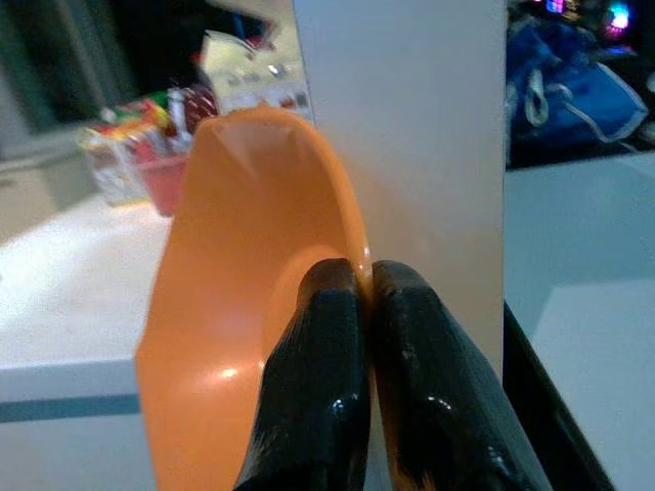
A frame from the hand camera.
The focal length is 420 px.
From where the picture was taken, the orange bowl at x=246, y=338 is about 9.0 inches away.
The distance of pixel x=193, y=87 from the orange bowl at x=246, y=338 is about 21.2 inches.
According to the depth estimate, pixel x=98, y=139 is 26.7 inches from the camera.
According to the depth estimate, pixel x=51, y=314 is 14.8 inches from the camera.
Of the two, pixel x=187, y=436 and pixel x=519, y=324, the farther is pixel x=519, y=324.
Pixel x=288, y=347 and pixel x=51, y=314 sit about 15.6 inches from each other.
